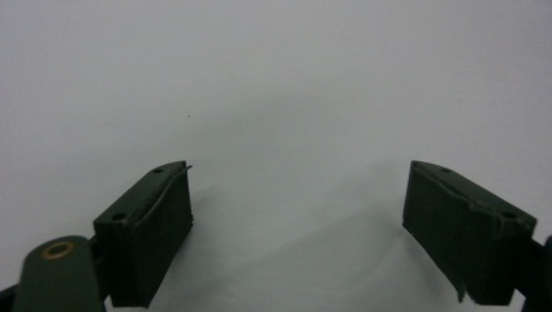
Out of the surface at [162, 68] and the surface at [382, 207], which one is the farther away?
the surface at [162, 68]
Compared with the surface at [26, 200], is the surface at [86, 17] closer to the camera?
nope
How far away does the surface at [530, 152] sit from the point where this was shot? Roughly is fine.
0.13 metres
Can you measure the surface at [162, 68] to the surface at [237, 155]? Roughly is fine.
0.06 metres
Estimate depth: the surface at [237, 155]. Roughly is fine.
0.12 metres
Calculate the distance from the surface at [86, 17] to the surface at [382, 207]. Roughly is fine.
0.18 metres
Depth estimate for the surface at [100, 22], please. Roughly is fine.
0.15 metres
